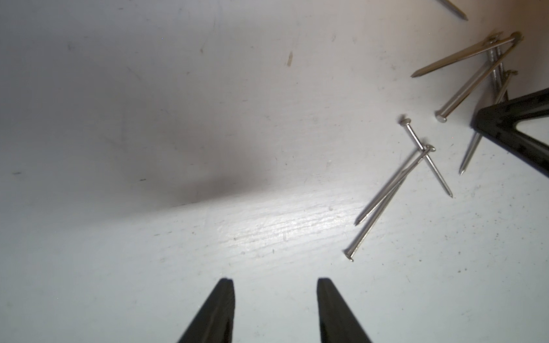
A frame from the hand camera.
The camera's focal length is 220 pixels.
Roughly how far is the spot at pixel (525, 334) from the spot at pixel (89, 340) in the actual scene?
The straight-line distance between the spot at pixel (525, 334) and the spot at pixel (89, 340) is 382 millimetres.
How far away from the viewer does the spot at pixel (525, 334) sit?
The camera sees the spot at pixel (525, 334) at a depth of 219 millimetres.
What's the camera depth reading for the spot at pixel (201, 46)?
The estimated depth of the spot at pixel (201, 46) from the camera is 122 millimetres.
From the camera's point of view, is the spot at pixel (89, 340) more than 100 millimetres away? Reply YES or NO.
YES
